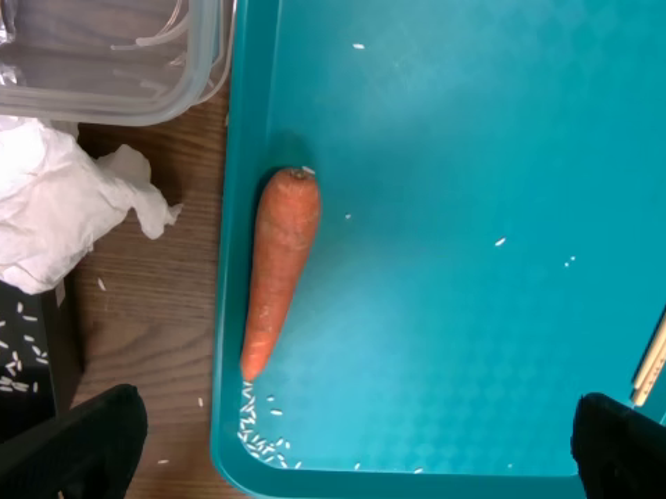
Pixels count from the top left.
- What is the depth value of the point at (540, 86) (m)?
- 0.217 m
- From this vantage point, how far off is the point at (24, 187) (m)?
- 0.168 m
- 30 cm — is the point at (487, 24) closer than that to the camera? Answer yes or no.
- yes
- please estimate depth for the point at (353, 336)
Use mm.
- 269 mm
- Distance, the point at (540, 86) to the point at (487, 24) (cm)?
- 4.1 cm
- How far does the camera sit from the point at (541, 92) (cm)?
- 21.8 cm
